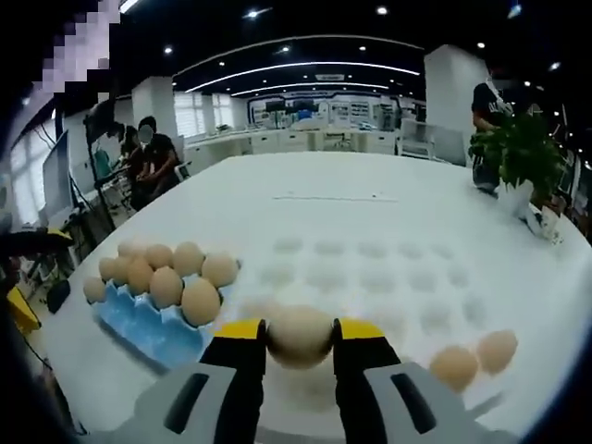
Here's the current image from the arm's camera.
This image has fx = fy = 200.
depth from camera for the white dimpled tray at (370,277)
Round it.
It's roughly 19 cm from the lens.
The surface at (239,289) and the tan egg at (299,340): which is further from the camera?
The surface at (239,289) is the farther one.
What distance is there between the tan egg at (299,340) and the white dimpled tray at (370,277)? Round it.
Around 13 cm.
